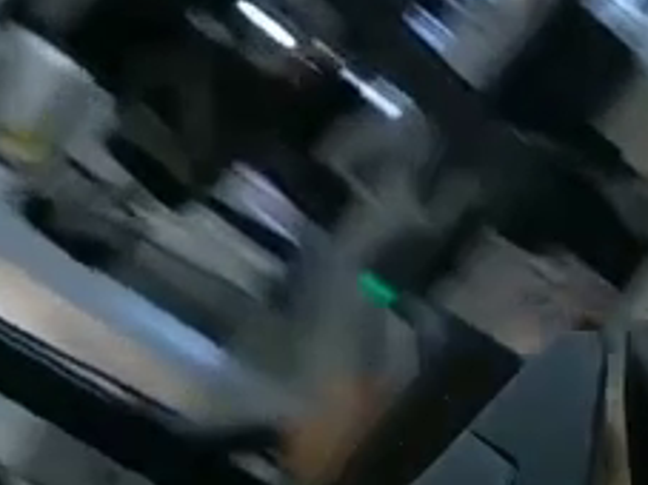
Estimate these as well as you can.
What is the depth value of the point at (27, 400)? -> 78.8 cm
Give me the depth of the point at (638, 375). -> 9.8 cm
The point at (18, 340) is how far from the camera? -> 79.1 cm
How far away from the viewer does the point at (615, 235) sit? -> 77.2 cm
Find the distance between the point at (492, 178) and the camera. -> 74.9 cm
